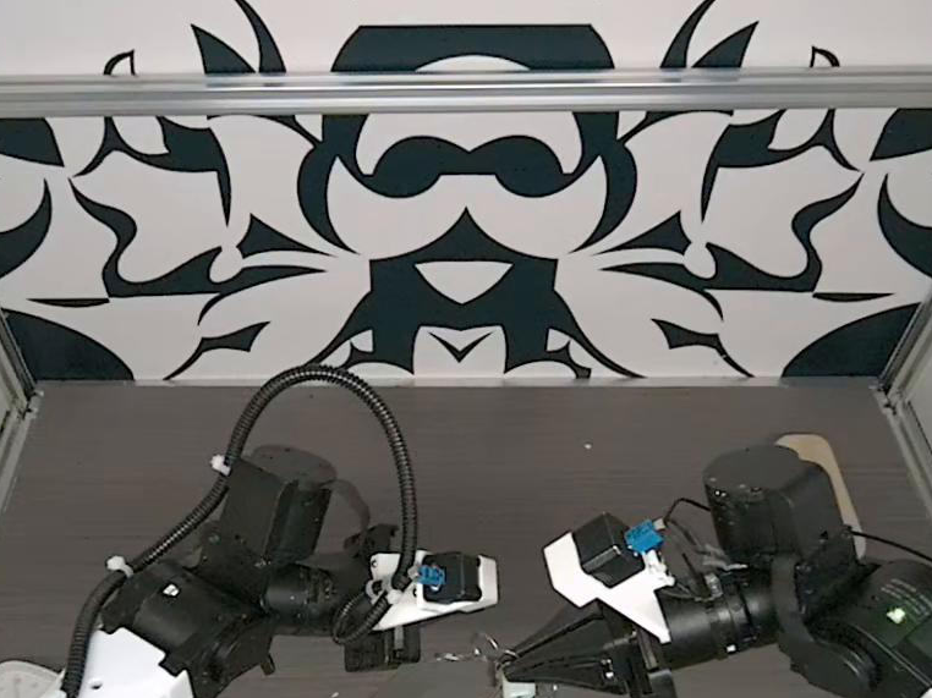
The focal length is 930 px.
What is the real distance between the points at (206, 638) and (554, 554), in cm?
20.6
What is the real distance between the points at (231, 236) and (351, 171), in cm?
16.8
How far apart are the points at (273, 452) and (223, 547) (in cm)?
7.0
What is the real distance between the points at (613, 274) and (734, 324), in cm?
19.0
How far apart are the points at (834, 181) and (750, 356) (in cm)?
26.4
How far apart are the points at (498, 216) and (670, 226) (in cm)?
20.8
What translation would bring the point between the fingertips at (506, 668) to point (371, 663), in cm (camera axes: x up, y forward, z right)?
-0.4, 3.7, -9.1
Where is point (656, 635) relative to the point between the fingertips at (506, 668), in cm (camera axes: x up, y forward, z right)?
3.1, -5.4, 8.5
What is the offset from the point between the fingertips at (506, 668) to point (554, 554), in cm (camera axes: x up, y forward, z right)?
8.1, -7.1, 2.1
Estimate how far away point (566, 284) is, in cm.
116.3
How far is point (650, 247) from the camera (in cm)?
111.5
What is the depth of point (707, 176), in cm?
105.0
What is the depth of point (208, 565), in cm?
58.9
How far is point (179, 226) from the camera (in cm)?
108.4
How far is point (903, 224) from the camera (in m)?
1.092
